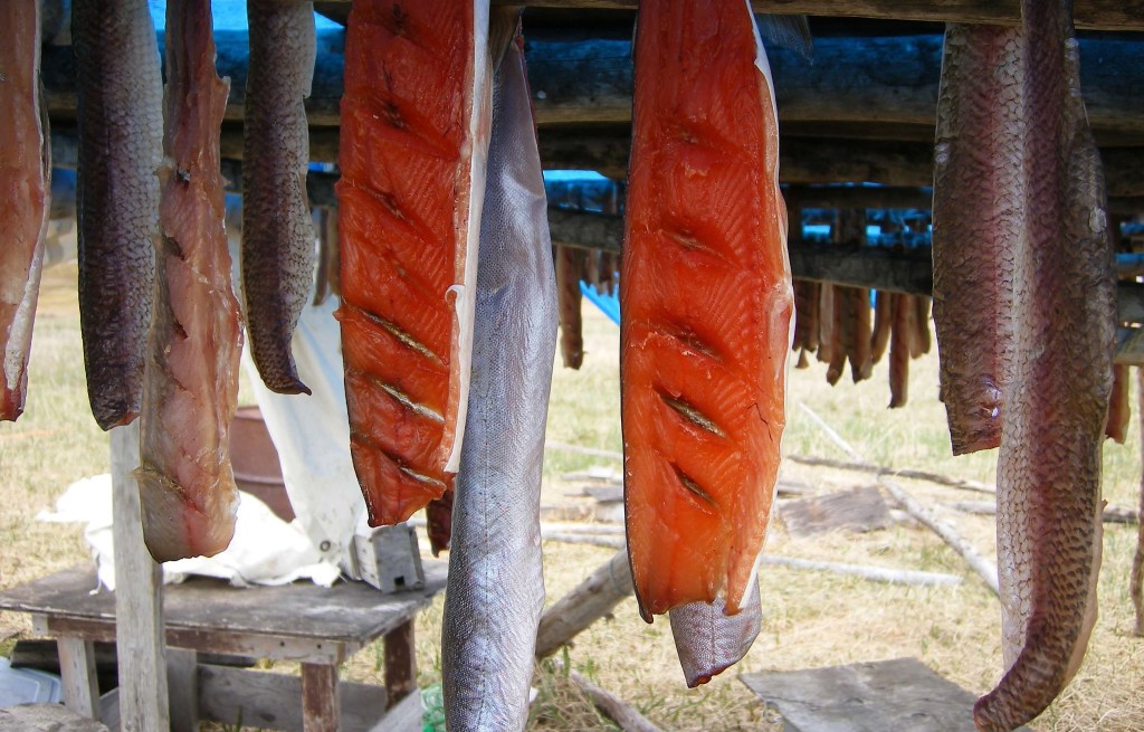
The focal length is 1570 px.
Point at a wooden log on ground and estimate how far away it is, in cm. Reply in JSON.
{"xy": [917, 511], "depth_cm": 499.7}
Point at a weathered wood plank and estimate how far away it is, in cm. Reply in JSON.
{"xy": [584, 604], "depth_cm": 339.2}
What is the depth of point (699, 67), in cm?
161.9
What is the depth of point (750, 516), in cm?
161.9
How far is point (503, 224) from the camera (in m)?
1.73
